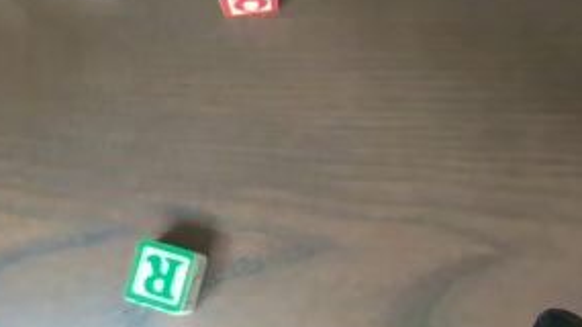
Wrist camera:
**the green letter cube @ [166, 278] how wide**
about 3.4 cm

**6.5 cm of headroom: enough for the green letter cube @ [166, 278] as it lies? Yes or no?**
yes

